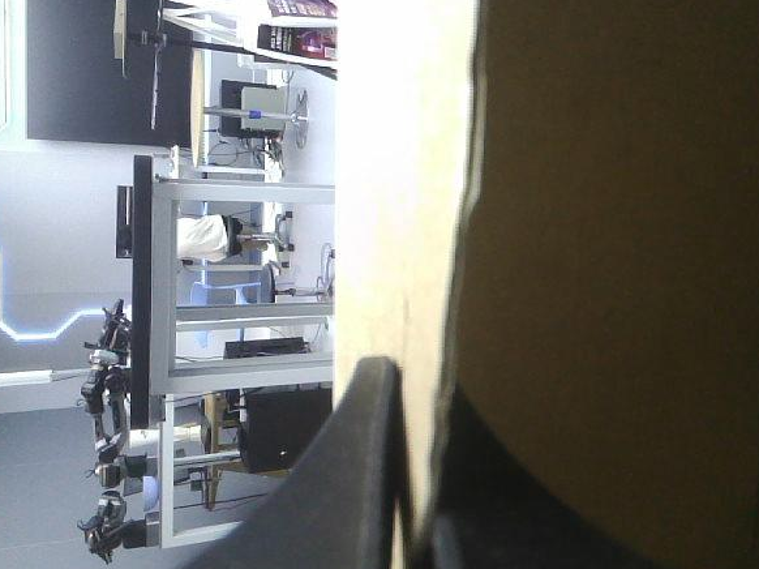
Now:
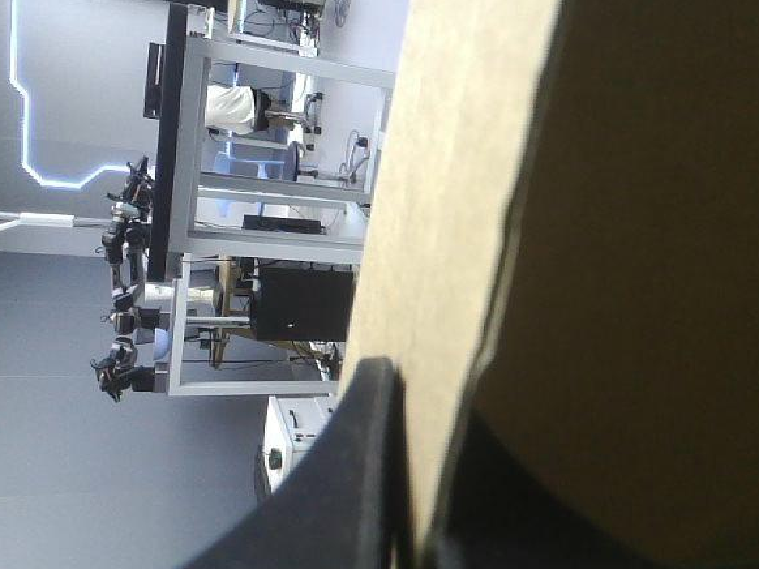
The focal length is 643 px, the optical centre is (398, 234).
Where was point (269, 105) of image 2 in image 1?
[240, 229]
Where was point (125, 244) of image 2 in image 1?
[106, 392]
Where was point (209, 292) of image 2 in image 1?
[196, 429]
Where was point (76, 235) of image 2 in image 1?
[54, 389]
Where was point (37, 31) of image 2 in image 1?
[5, 190]
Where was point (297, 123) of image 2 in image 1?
[270, 243]
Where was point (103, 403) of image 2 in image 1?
[94, 567]
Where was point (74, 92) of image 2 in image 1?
[45, 243]
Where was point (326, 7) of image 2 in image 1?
[286, 131]
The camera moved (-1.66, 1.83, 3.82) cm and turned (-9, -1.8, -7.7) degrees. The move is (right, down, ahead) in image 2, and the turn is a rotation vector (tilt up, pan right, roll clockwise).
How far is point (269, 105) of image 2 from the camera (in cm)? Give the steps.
Match in image 1: (240, 229)
Lens distortion: small
With the camera's turn undone = (240, 229) rotated by (9, 1.8, 7.7) degrees = (268, 108)
Parallax in y = 108 - 105 = 3 px, too small to triangulate
Depth by eye ≈ 491.7 cm
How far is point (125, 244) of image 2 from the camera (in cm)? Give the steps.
Match in image 1: (106, 392)
Lens distortion: small
With the camera's turn undone = (106, 392) rotated by (9, 1.8, 7.7) degrees = (125, 249)
Parallax in y = 249 - 244 = 5 px, too small to triangulate
Depth by eye ≈ 238.1 cm
